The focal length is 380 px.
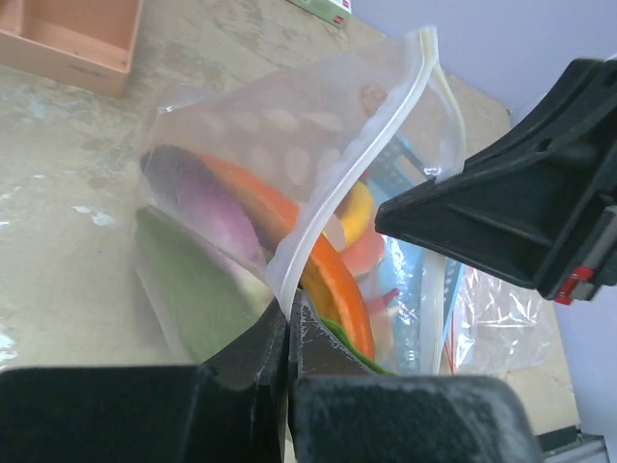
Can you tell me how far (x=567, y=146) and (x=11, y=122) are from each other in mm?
406

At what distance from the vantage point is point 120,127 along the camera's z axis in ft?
1.215

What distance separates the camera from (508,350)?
611 mm

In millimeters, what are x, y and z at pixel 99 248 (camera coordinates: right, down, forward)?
(-190, 12, 330)

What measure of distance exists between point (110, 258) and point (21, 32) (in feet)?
0.656

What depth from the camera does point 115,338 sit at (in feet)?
1.042

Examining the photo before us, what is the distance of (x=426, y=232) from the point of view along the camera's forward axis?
0.187 m

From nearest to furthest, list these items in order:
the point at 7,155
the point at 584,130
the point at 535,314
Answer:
the point at 584,130 < the point at 7,155 < the point at 535,314

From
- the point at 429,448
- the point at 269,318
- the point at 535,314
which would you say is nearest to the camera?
the point at 429,448

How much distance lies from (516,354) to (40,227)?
68.1 centimetres

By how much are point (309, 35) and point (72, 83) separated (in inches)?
13.89

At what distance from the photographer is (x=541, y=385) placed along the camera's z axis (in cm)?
65.1

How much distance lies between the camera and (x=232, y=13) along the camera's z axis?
1.632 feet

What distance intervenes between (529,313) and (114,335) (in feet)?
2.210

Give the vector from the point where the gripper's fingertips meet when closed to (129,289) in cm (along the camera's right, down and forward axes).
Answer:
(-15.7, 2.5, 18.6)

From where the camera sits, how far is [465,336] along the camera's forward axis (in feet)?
1.825

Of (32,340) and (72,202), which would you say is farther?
(72,202)

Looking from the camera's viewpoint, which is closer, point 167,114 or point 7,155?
point 7,155

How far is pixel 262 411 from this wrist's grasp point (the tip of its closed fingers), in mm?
100

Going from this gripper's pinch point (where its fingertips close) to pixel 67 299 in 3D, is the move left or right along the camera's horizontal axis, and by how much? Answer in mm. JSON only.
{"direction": "left", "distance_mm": 195}

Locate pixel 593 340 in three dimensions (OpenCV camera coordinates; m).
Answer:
(0.548, 0.206, 0.725)

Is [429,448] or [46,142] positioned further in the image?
[46,142]

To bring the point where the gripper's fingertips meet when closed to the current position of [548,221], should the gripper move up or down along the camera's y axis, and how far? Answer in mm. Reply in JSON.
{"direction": "up", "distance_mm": 31}

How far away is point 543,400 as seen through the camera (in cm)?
64.2

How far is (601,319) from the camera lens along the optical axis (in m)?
0.719

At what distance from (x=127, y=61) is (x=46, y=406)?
39.4 cm

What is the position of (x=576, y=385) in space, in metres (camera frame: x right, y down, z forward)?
(0.522, 0.299, 0.737)
